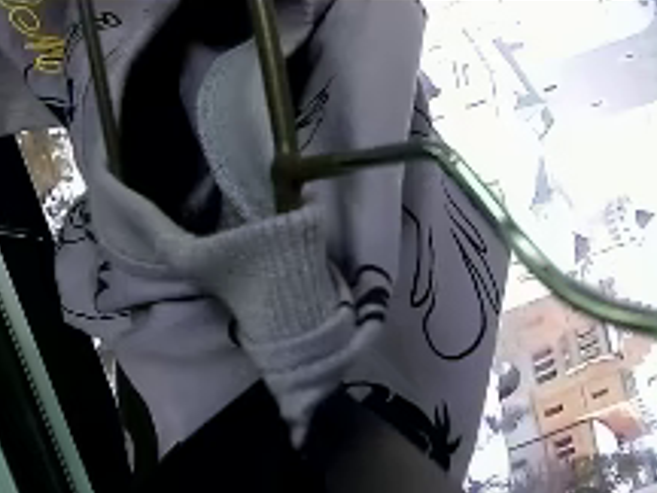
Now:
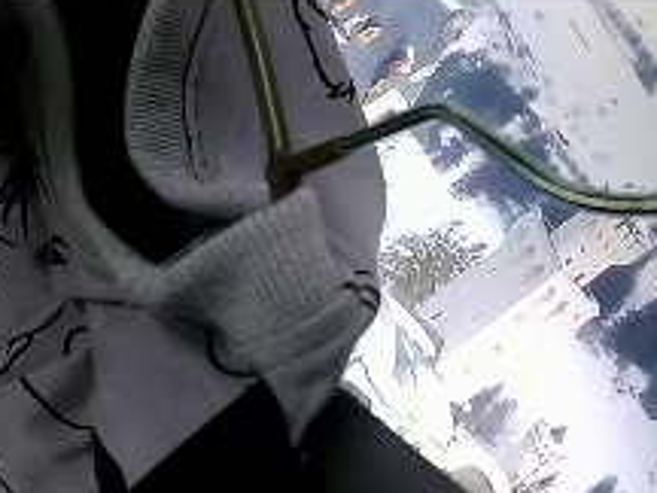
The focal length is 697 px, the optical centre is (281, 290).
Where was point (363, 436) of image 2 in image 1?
on the gripper
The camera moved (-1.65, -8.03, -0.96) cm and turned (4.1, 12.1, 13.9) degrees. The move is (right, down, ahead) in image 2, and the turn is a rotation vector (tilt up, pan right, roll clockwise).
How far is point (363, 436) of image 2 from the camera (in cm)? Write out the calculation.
In image 1: it moves with the camera, so can't triangulate
Estimated depth ~ 11.9 cm
